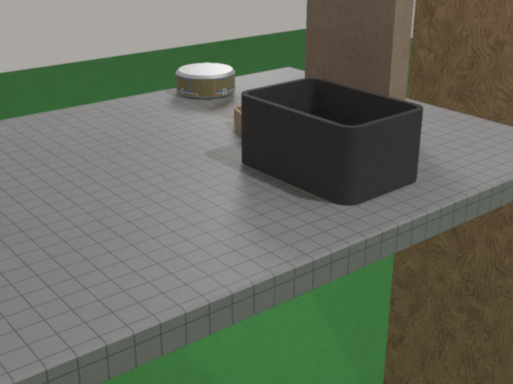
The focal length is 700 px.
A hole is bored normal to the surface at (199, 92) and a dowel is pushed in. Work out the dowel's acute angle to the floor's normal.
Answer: 90 degrees
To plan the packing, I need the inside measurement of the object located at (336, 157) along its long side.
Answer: 6.0 in
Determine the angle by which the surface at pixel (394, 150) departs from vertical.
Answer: 0 degrees
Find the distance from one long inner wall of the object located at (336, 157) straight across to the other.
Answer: 3.9 in
